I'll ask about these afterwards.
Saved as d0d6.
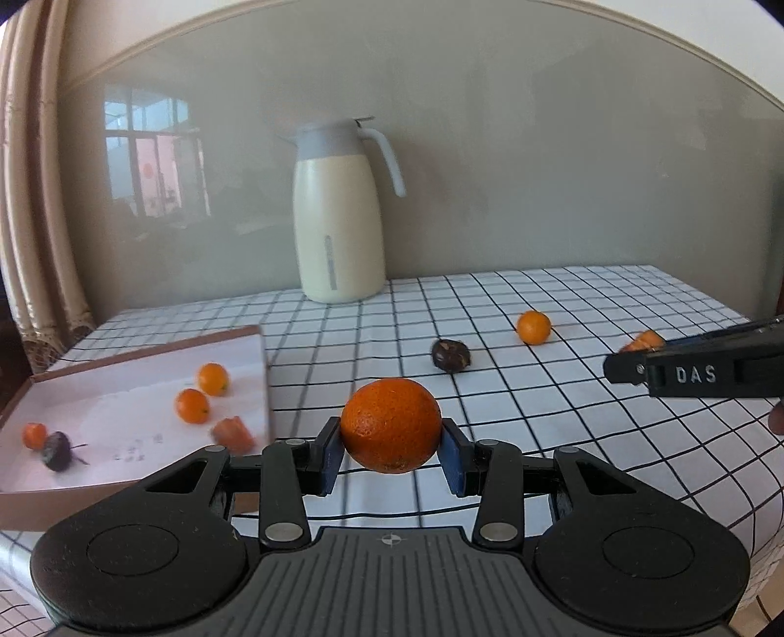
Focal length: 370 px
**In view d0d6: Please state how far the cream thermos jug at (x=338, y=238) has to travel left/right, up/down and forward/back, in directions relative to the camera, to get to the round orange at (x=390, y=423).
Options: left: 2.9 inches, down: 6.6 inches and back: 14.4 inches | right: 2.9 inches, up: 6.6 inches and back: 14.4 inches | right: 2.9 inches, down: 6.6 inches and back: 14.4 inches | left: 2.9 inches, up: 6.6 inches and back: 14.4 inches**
right: 2.9 inches, down: 6.6 inches and back: 14.4 inches

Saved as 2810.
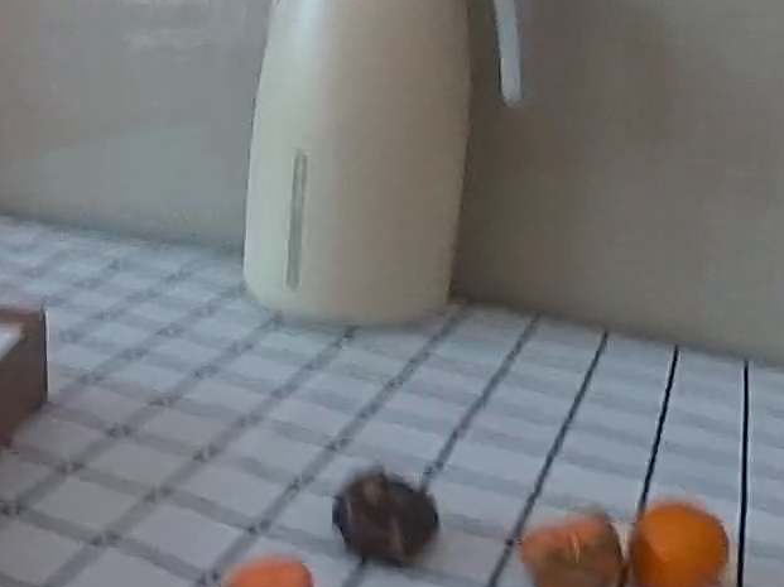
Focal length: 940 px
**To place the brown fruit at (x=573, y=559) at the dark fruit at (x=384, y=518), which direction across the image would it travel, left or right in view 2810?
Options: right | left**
left

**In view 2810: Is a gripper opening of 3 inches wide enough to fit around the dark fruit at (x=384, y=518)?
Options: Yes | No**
Yes

